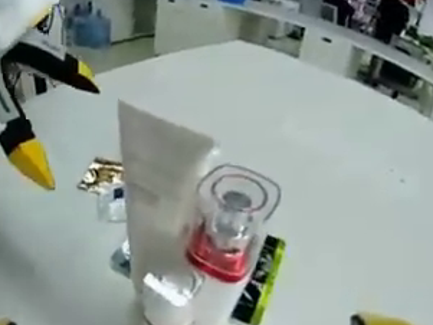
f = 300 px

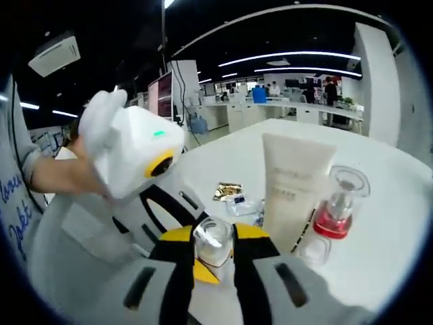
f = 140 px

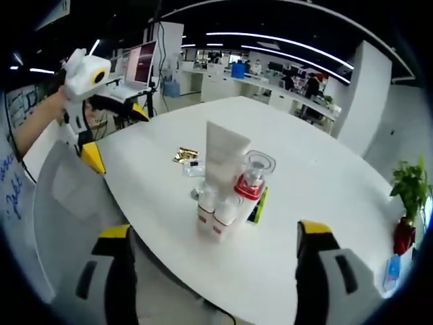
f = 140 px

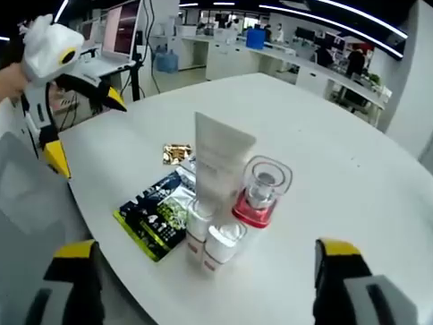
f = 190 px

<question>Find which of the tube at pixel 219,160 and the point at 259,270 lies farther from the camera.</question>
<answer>As for the tube at pixel 219,160 and the point at 259,270, the farther away is the point at 259,270.</answer>
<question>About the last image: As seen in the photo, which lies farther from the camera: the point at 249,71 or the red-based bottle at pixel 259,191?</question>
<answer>Of the point at 249,71 and the red-based bottle at pixel 259,191, the one farther from the camera is the point at 249,71.</answer>
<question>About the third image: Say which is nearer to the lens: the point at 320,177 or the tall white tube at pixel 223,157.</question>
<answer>Looking at the point at 320,177 and the tall white tube at pixel 223,157, the camera sits closer to the tall white tube at pixel 223,157.</answer>
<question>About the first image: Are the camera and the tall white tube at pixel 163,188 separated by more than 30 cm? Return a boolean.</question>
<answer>False</answer>
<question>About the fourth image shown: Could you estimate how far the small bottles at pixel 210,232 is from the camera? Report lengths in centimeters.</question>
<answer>The camera sees the small bottles at pixel 210,232 at a depth of 15.5 cm.</answer>
